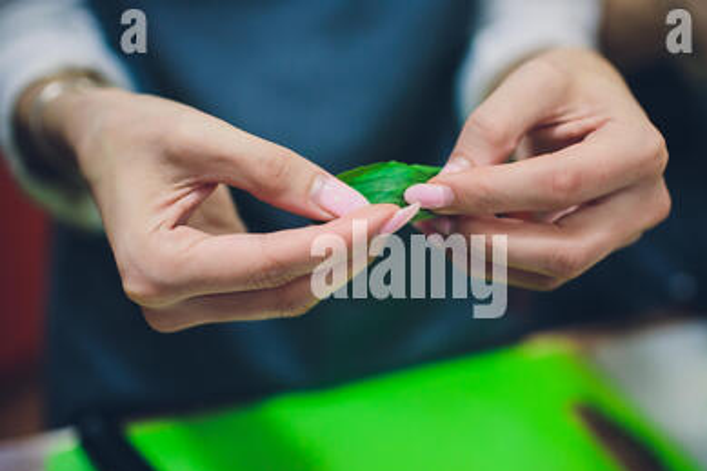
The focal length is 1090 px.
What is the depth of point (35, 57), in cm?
54.3
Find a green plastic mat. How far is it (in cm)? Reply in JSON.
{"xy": [406, 462], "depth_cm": 59.1}
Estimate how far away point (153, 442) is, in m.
0.594
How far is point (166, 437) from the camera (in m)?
0.599
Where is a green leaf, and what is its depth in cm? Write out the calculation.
Location: (389, 182)
Edge pixels: (338, 177), (433, 177)
Span in pixels = 433 - 338 = 95 px
Real span ≈ 3.7 cm
Depth = focal length * real span / span in pixels = 1090 * 3.7 / 95 = 42.5 cm
